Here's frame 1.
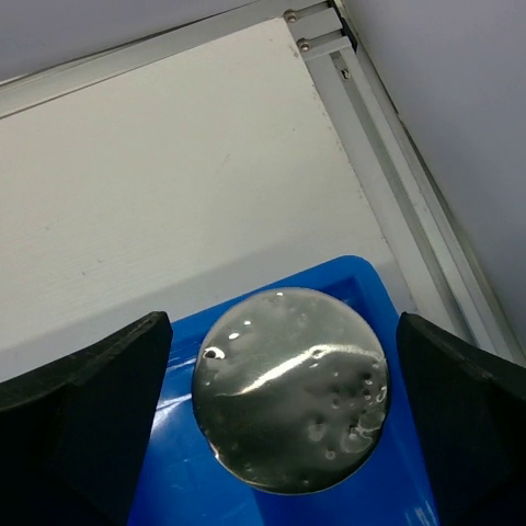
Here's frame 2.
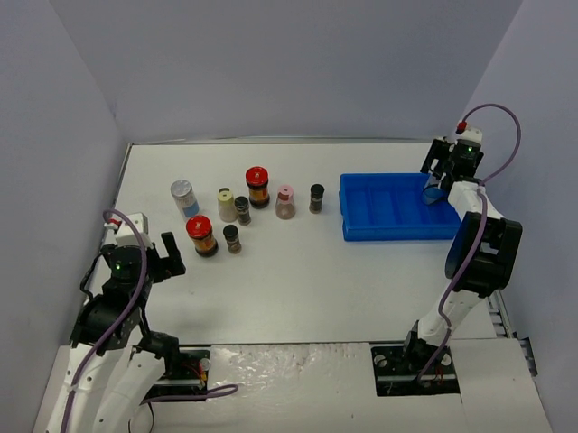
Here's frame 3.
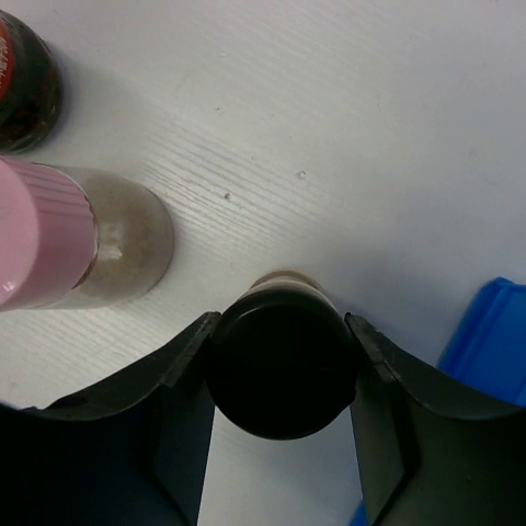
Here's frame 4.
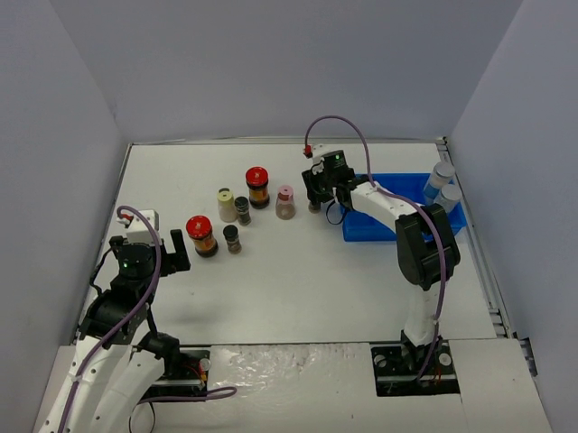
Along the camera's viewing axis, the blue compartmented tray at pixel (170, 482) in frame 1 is 255 mm out.
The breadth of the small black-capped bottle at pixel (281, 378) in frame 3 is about 41 mm.
